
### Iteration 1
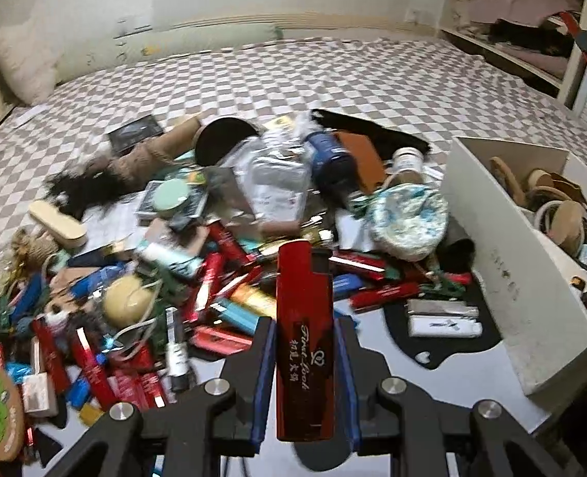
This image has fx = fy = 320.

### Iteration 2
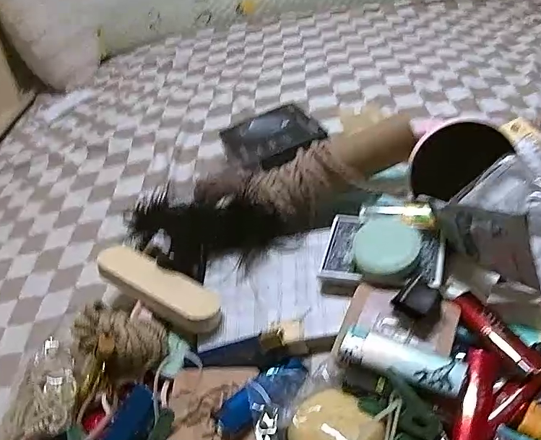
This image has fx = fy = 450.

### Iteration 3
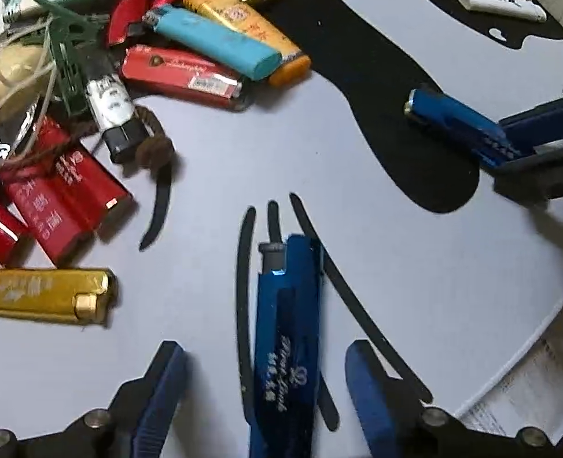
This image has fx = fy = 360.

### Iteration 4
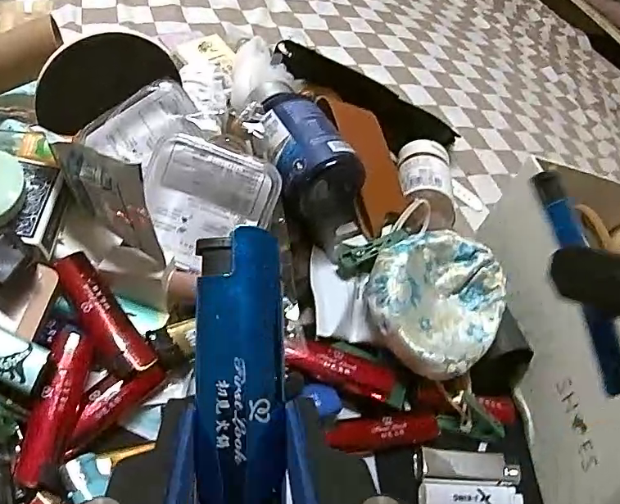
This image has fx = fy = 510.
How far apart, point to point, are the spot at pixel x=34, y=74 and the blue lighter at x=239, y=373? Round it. 27 centimetres.
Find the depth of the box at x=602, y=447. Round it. 26 centimetres.
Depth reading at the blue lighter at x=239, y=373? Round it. 11 centimetres.
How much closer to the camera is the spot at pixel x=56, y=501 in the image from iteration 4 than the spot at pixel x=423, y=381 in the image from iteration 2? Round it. 5 centimetres.
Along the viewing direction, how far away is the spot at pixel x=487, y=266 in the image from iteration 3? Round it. 12 centimetres.
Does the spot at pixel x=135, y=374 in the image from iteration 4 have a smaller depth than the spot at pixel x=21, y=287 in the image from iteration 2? Yes.
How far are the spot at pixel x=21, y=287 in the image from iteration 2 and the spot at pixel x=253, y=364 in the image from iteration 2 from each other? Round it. 31 centimetres.
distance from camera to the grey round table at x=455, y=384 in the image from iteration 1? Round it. 25 centimetres.
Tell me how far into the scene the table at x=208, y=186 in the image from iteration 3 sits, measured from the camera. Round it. 13 centimetres.
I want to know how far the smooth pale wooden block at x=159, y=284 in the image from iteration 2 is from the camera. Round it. 35 centimetres.
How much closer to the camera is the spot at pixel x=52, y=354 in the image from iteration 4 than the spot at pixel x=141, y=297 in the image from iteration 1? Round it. 7 centimetres.
